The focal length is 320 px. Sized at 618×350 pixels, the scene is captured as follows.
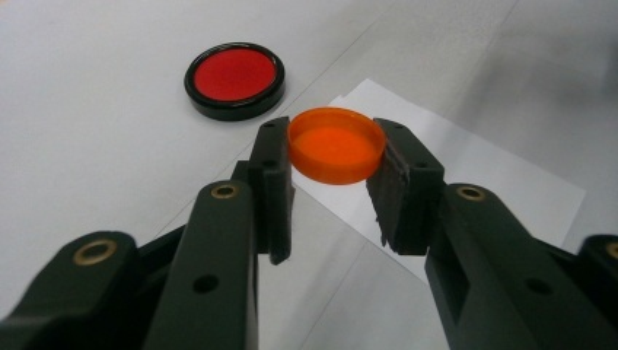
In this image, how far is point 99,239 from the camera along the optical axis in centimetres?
6.1

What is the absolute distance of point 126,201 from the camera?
178mm

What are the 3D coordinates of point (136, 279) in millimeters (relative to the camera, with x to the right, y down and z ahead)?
(-33, 20, 60)

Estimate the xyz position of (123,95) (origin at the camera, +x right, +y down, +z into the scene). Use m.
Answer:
(-0.133, -0.057, 0.225)

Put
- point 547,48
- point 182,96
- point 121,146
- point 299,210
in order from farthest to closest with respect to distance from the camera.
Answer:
point 547,48 > point 182,96 > point 121,146 > point 299,210

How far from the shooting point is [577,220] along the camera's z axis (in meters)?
0.172

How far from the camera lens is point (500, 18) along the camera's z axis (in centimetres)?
28.0

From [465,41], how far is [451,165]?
13.4 cm

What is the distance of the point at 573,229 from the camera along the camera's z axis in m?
0.169

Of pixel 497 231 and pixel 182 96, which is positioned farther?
pixel 182 96

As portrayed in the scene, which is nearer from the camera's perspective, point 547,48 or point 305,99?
point 305,99

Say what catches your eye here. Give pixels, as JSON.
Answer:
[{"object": "shallow orange plastic cap", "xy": [335, 145]}]

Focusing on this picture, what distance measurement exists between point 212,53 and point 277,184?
0.188 meters

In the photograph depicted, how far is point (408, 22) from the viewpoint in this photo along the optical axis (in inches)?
10.86

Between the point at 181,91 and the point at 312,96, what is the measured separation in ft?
0.311

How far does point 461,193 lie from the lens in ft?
0.248

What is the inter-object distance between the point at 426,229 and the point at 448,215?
1.2 centimetres

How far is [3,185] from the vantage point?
183 millimetres
